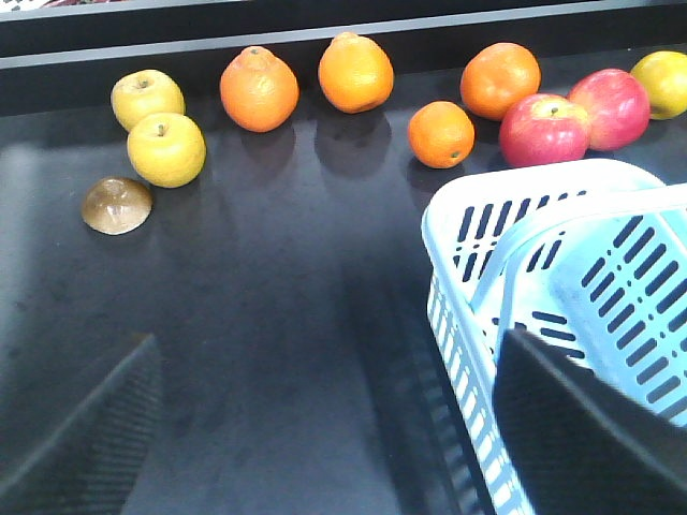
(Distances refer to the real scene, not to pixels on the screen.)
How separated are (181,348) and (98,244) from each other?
0.520 ft

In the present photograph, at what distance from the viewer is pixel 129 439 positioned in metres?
0.101

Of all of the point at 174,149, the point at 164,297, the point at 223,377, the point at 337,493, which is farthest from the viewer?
the point at 174,149

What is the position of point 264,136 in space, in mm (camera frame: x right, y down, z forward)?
(-86, -123, 668)

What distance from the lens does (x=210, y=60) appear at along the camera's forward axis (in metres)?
0.675

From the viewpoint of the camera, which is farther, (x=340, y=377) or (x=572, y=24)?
(x=572, y=24)

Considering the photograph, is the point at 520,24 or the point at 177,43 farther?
the point at 520,24

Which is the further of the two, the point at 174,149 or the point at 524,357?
the point at 174,149

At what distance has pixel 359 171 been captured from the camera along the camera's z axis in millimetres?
635

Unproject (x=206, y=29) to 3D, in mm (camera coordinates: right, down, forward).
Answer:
(-178, -289, 751)

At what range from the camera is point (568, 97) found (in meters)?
0.627

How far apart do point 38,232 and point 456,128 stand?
464mm

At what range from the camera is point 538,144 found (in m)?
0.571

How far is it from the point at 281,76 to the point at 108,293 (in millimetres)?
309

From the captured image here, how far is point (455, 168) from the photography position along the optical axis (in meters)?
0.639

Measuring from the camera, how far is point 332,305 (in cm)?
52.1

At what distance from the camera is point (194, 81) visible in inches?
27.43

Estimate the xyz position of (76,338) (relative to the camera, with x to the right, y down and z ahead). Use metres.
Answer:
(-0.235, 0.095, 0.492)

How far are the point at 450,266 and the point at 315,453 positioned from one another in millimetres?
196

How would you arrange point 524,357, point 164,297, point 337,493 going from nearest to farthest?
point 524,357, point 337,493, point 164,297

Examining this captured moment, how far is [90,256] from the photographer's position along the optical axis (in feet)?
1.797

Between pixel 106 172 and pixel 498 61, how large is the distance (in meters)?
0.478

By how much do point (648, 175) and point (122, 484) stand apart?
440 mm
